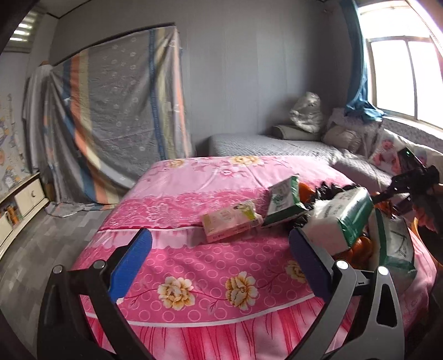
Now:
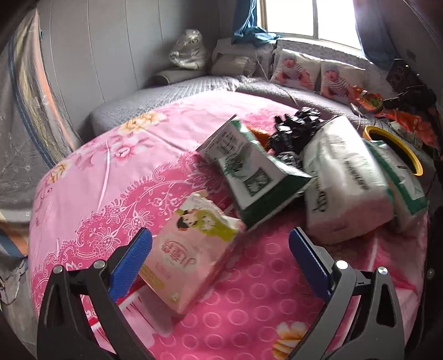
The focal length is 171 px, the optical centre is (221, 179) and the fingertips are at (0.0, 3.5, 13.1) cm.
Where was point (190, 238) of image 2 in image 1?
[234, 212]
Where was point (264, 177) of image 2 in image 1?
[285, 205]
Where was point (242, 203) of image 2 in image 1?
[268, 213]
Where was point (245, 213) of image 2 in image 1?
[267, 218]
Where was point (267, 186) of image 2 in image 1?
[283, 208]
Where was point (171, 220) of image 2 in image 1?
[232, 205]
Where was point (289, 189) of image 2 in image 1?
[293, 212]
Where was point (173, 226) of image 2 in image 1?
[231, 207]
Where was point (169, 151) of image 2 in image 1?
[253, 183]
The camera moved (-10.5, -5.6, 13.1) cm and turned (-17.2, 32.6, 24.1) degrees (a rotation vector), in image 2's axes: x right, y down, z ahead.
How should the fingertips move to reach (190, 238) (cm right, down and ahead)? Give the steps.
Match in image 1: (234, 212)
Lens distortion: small
Corrected for the turn = (234, 212) rotated by (17.2, -32.6, -24.1) degrees = (135, 174)
Parallax in y = 174 − 238 = -64 px
Pixels from centre = 174 − 179 = -5 px
Depth = (focal length × move down − pixels from centre × move ahead) ÷ parallax = (171 × (-5.6) − (-5) × 13.1) ÷ (-64) = (-957.6 − (-65.5)) ÷ (-64) = -892.1 ÷ (-64) = 13.9 cm
Right of the camera ≈ -2.7 cm
Down from the camera ≈ 5.1 cm
Offset = (right, down, depth) − fingertips = (-2.7, 5.1, 13.9) − (0.0, 3.5, 13.1) = (-2.7, 1.6, 0.8) cm
Between the fingers? no
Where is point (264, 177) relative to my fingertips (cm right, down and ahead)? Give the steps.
Match in image 1: (285, 205)
Lens distortion: too large to triangulate
Depth ≈ 16.4 cm
Right of the camera = (x − centre x) × depth ÷ focal length = (264 − 221) × 16.4 ÷ 171 = 4.1 cm
Down from the camera = (y − centre y) × depth ÷ focal length = (177 − 179) × 16.4 ÷ 171 = -0.2 cm
Offset = (right, down, depth) − fingertips = (4.1, -0.2, 16.4) − (0.0, 3.5, 13.1) = (4.1, -3.7, 3.3) cm
Between the fingers? no
